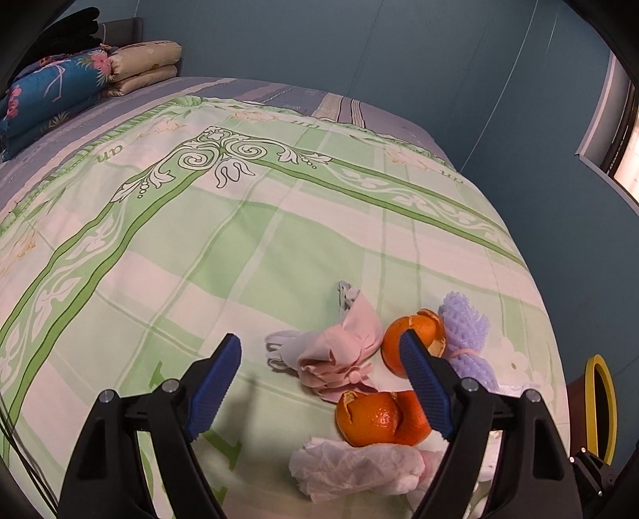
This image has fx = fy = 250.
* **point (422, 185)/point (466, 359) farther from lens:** Point (422, 185).
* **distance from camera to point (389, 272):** 249 mm.
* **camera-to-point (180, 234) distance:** 214 mm.
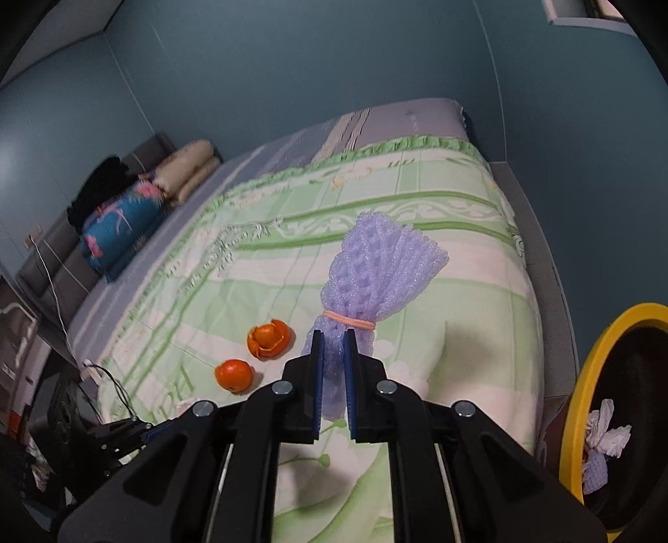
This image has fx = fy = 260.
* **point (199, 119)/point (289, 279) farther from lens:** Point (199, 119).
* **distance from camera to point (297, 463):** 212 mm.
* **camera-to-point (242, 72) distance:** 1256 mm.
